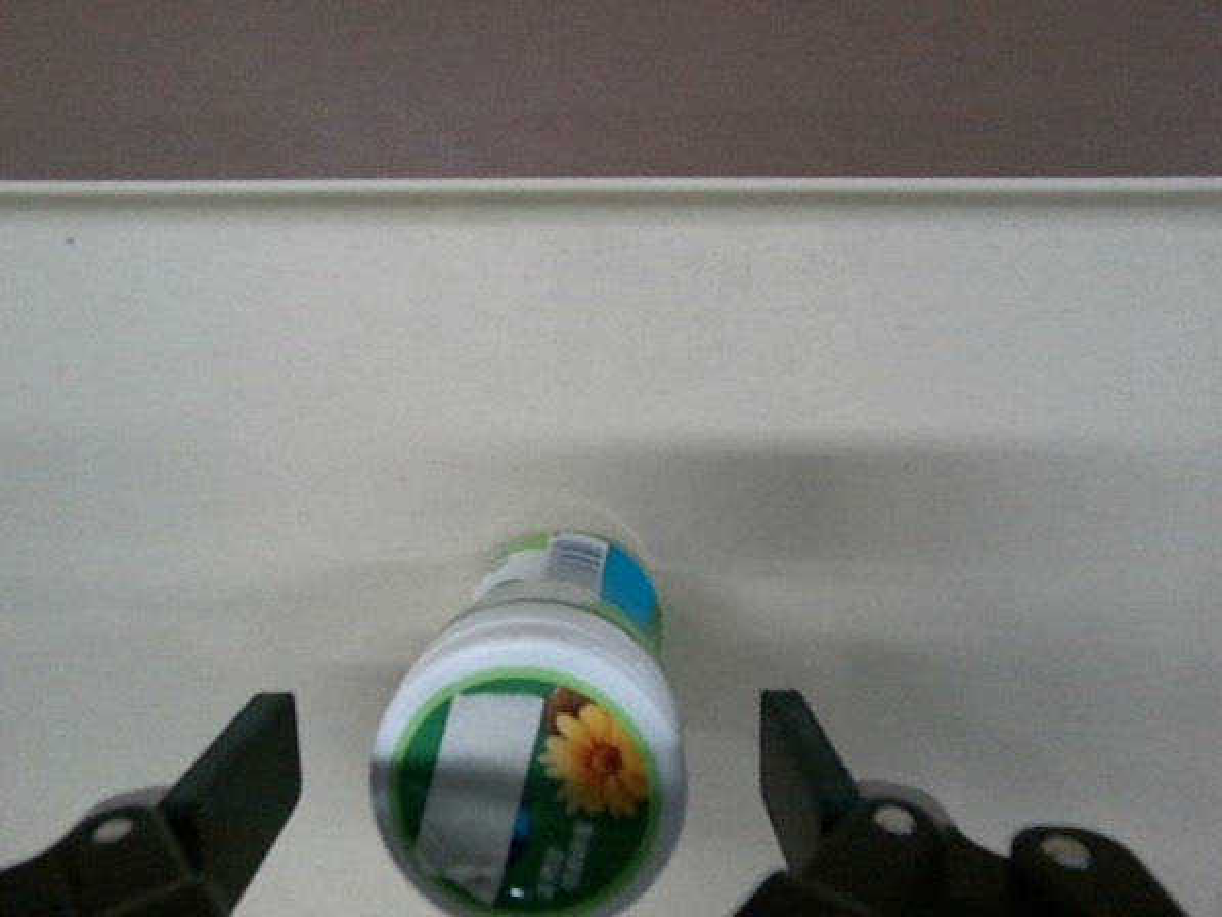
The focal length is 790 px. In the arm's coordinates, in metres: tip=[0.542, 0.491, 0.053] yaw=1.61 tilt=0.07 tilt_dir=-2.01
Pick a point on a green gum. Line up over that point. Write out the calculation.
Green gum: pixel (533, 744)
Going straight down, the gripper lands at: (533, 697)
Error right in the picture ~ 0.003 m
Error up in the picture ~ 0.002 m
Picture right, in the arm's axes = (cos(yaw), sin(yaw)) = (cos(1.61), sin(1.61)) = (-0.039, 0.999)
Picture up, in the arm's axes = (-sin(yaw), cos(yaw)) = (-0.999, -0.039)
Move = error right * picture right + error up * picture up = 0.003 * (-0.039, 0.999) + 0.002 * (-0.999, -0.039) = (-0.002, 0.003) m
New position = tip + move = (0.542, 0.491) + (-0.002, 0.003) = (0.540, 0.494) m
Length of the move = sqrt((-0.002)**2 + 0.003**2) = 0.004 m
Lined up to begin with (within 0.02 m)? 0.004 < 0.02, so yes
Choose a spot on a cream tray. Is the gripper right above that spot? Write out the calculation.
Cream tray: pixel (228, 385)
Going straight down, the gripper lands at: (533, 697)
Error right in the picture ~ -0.090 m
Error up in the picture ~ 0.061 m
Picture right, in the arm's axes = (cos(yaw), sin(yaw)) = (cos(1.61), sin(1.61)) = (-0.039, 0.999)
Picture up, in the arm's axes = (-sin(yaw), cos(yaw)) = (-0.999, -0.039)
Move = error right * picture right + error up * picture up = -0.090 * (-0.039, 0.999) + 0.061 * (-0.999, -0.039) = (-0.057, -0.092) m
New position = tip + move = (0.542, 0.491) + (-0.057, -0.092) = (0.485, 0.399) m
Length of the move = sqrt((-0.057)**2 + (-0.092)**2) = 0.108 m
Lined up (within 0.02 m)? 0.108 >= 0.02, so no
